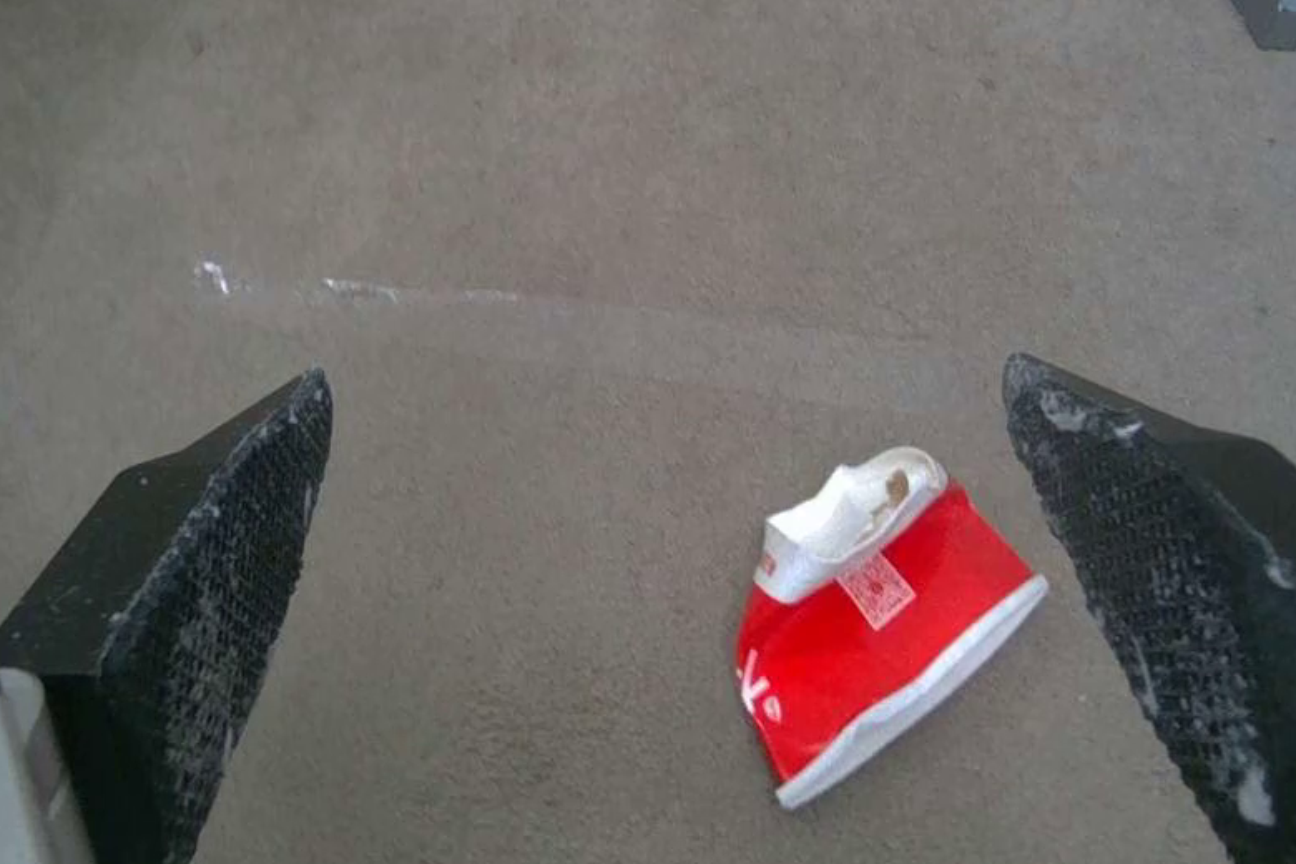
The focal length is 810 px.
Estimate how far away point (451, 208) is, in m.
0.568
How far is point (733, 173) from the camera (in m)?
0.586
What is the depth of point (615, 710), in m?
0.385
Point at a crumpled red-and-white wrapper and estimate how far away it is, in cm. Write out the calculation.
Location: (876, 637)
Endpoints: (741, 700), (979, 513)
Size in pixels = √((979 - 741)² + (700 - 513)²) = 303 px
True size ≈ 14.6 cm
Distance = focal length · true size / size in pixels = 810 · 14.6 / 303 = 39.0 cm
